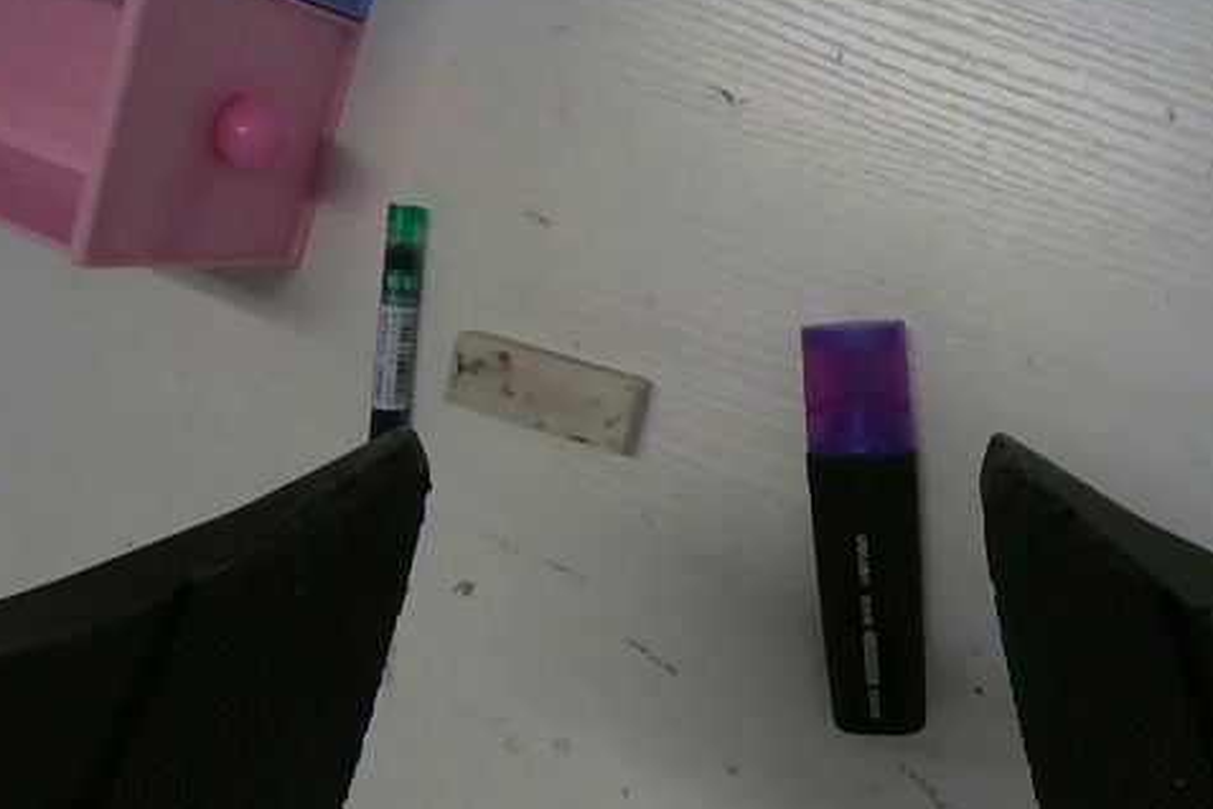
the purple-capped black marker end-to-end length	0.104 meters
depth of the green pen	0.280 meters
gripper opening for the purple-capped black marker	0.026 meters
